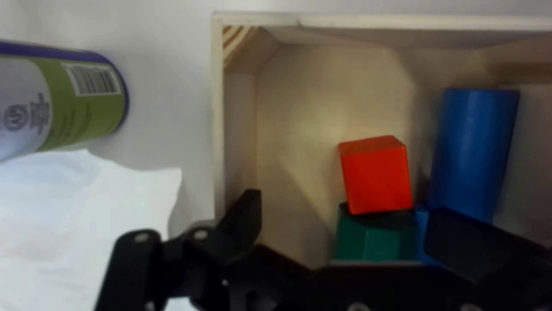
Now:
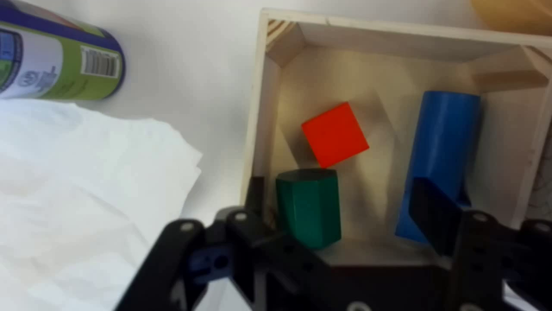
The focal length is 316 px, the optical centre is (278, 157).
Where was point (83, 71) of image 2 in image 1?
[79, 93]
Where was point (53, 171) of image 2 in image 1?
[66, 217]
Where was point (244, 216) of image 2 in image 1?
on the gripper
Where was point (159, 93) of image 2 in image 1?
[176, 105]
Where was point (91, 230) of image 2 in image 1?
hidden
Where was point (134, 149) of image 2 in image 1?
[157, 177]
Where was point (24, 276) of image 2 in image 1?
out of view
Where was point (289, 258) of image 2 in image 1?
on the gripper
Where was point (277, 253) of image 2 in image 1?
on the gripper
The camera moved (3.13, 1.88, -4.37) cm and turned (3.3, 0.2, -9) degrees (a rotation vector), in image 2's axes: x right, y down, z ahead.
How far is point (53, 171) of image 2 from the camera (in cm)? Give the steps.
Match in image 1: (66, 217)
Lens distortion: small
Without the rotation = (66, 217) rotated by (-3.3, -0.2, 9) degrees = (54, 202)
Disparity in y = 202 - 171 = 31 px
Pixels from centre = 202 - 157 = 45 px
Depth = (focal length · move down - pixels from centre · move ahead) / disparity = (316 · 1.88 - 45 · (-4.37)) / 31 = (594.08 - (-196.65)) / 31 = 790.73 / 31 = 25.5 cm
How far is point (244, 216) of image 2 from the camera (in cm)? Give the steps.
Match in image 1: it moves with the camera, so can't triangulate
Depth ≈ 11.9 cm
